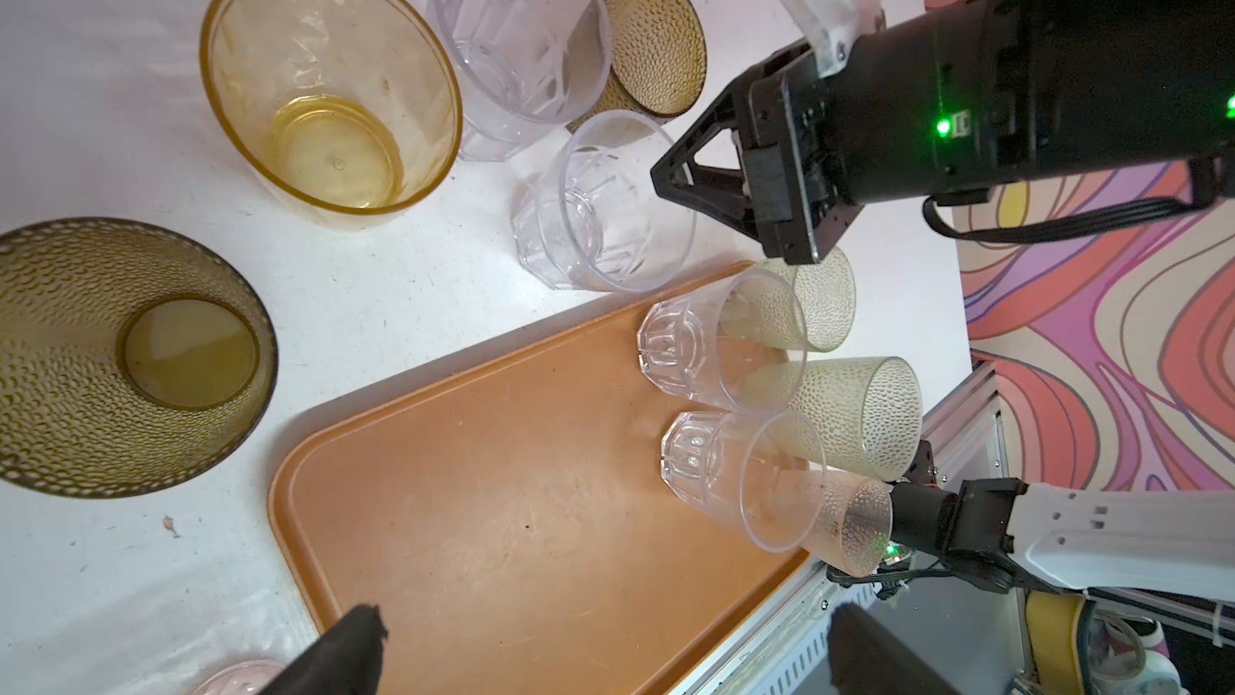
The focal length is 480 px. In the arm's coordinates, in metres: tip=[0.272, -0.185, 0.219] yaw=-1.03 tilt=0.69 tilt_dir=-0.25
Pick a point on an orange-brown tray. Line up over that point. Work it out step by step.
Orange-brown tray: at (481, 509)
Spot straight below the gripper: (413, 460)
Offset right in the image ≈ 0.039 m
Offset up in the image ≈ -0.032 m
Image right, in the arm's axes = (cos(yaw), sin(yaw)) = (cos(-1.03), sin(-1.03)) = (0.515, -0.857)
Image up, in the arm's axes = (-sin(yaw), cos(yaw)) = (0.857, 0.515)
Move = offset right * image right + offset up * image up = 0.039 * (0.515, -0.857) + (-0.032) * (0.857, 0.515) = (-0.007, -0.050) m
Target = tip + move = (0.272, -0.185) + (-0.007, -0.050) = (0.265, -0.235) m
Distance to move = sqrt((-0.007)^2 + (-0.050)^2) = 0.050 m
Lined up to begin with (within 0.02 m)? 0.050 >= 0.02, so no
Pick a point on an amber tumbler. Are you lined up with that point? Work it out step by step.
Amber tumbler: at (98, 338)
Spot straight below the gripper: (413, 460)
Offset right in the image ≈ -0.122 m
Offset up in the image ≈ 0.061 m
Image right, in the arm's axes = (cos(yaw), sin(yaw)) = (cos(-1.03), sin(-1.03)) = (0.515, -0.857)
Image up, in the arm's axes = (-sin(yaw), cos(yaw)) = (0.857, 0.515)
Move = offset right * image right + offset up * image up = -0.122 * (0.515, -0.857) + 0.061 * (0.857, 0.515) = (-0.011, 0.136) m
Target = tip + move = (0.272, -0.185) + (-0.011, 0.136) = (0.261, -0.049) m
Distance to move = sqrt((-0.011)^2 + 0.136^2) = 0.136 m
Lined up (within 0.02 m)? 0.136 >= 0.02, so no
